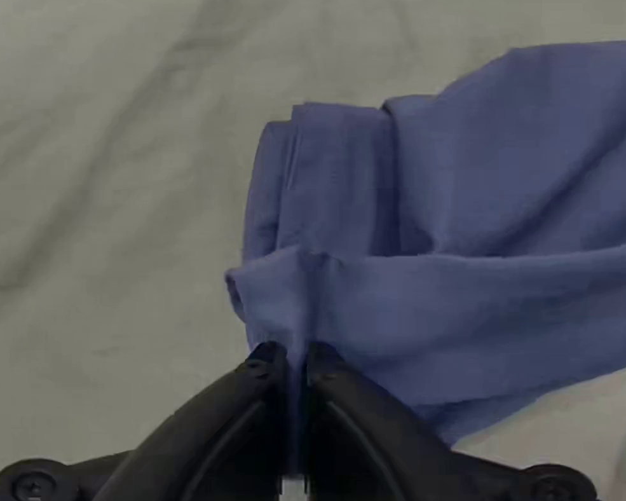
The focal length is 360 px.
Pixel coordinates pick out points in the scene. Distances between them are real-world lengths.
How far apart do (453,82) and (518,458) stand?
0.653ft

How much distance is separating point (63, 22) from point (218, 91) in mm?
189

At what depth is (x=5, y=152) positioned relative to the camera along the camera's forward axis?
0.589 ft

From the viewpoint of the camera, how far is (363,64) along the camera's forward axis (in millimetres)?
169

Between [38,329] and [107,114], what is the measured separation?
127 mm

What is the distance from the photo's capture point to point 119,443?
14.3 cm

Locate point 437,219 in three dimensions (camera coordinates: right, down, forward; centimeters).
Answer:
(4.9, -1.1, 13.6)

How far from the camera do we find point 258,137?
0.16 meters

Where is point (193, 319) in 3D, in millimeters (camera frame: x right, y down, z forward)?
(-51, 31, 150)

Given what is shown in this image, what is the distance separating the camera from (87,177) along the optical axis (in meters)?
0.17

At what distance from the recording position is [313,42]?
0.17 meters

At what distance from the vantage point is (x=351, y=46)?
0.17 meters

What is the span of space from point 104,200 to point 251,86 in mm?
97

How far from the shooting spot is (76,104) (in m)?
0.18

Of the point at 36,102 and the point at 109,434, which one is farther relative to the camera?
the point at 36,102

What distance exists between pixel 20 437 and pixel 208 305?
144 millimetres

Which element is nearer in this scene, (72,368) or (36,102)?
(72,368)

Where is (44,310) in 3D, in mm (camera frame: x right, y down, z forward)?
(-138, 37, 154)

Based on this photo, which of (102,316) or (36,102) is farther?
(36,102)

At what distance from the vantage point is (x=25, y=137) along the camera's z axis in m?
0.18

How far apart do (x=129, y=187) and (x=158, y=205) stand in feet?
0.07
